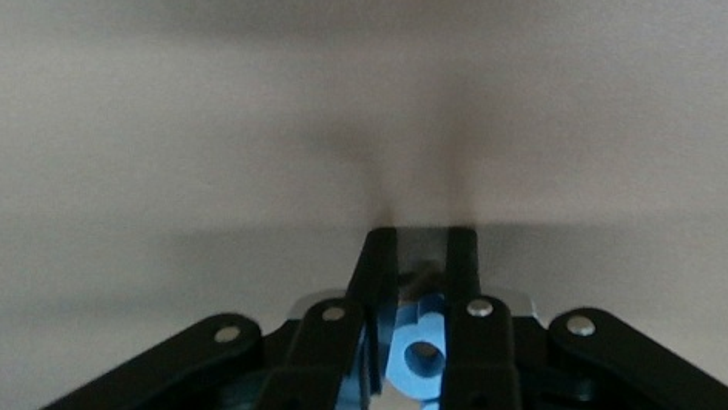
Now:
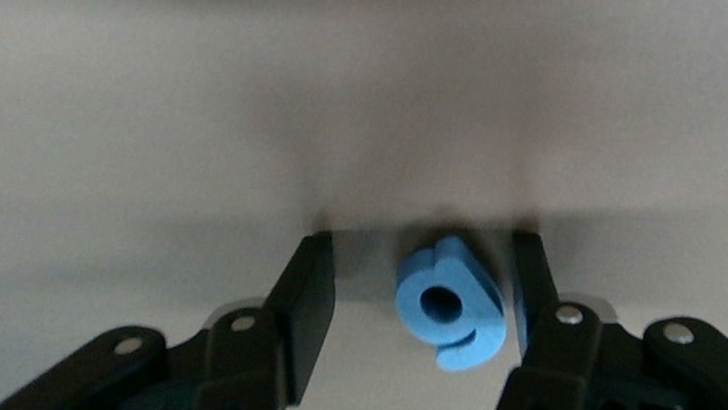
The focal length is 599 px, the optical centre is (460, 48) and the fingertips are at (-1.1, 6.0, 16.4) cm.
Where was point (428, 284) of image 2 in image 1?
[413, 338]
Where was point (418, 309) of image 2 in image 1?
[402, 363]
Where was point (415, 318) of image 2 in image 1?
[399, 372]
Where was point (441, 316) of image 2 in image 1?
[424, 371]
